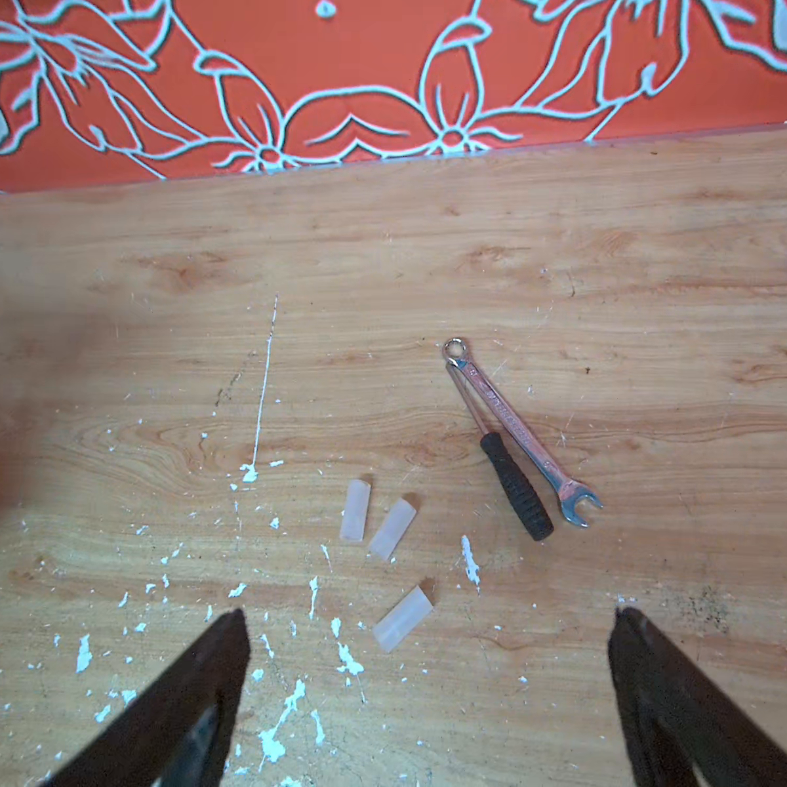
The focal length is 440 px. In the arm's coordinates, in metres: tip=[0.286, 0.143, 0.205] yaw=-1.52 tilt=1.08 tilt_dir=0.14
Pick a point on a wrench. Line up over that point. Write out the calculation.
Wrench: pixel (523, 435)
Where the gripper would land: (481, 677)
Offset right in the picture ~ 0.041 m
Offset up in the picture ~ 0.137 m
Picture right, in the arm's axes = (cos(yaw), sin(yaw)) = (cos(-1.52), sin(-1.52)) = (0.051, -0.999)
Picture up, in the arm's axes = (-sin(yaw), cos(yaw)) = (0.999, 0.051)
Move = offset right * picture right + offset up * picture up = 0.041 * (0.051, -0.999) + 0.137 * (0.999, 0.051) = (0.139, -0.034) m
Goal = tip + move = (0.286, 0.143) + (0.139, -0.034) = (0.425, 0.109) m
Distance to move = sqrt(0.139**2 + (-0.034)**2) = 0.143 m
Lined up to begin with (within 0.02 m)? 0.143 >= 0.02, so no
